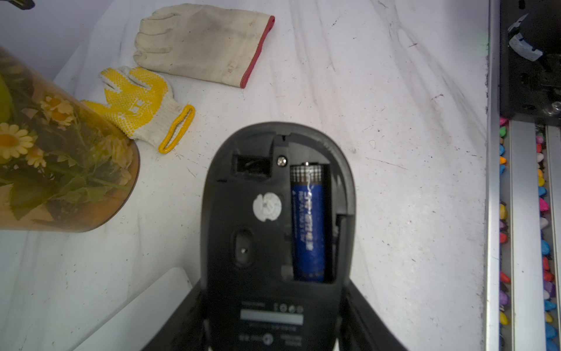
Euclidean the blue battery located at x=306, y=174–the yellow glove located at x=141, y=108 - 34 cm
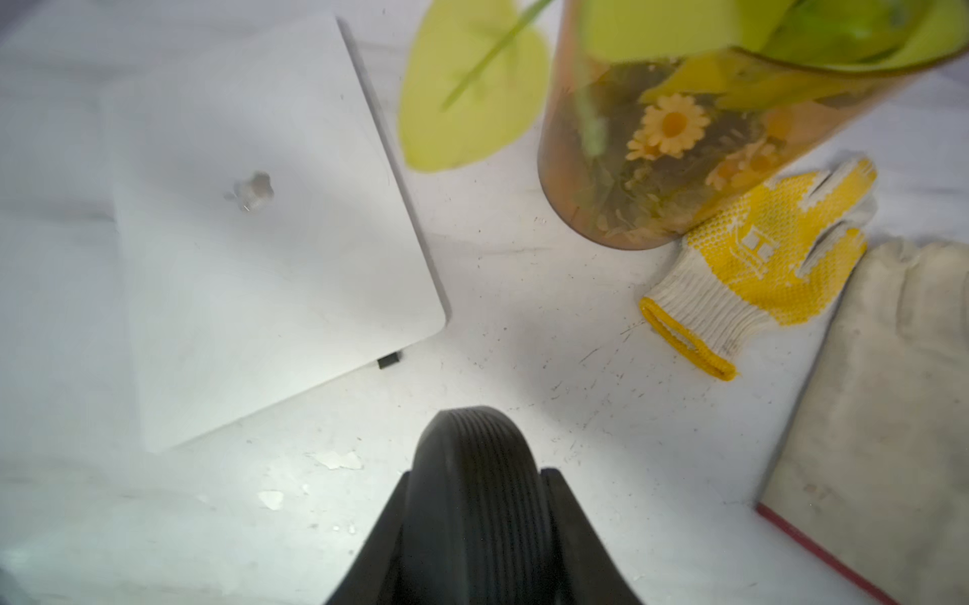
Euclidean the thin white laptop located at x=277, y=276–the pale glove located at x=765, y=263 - 37 cm
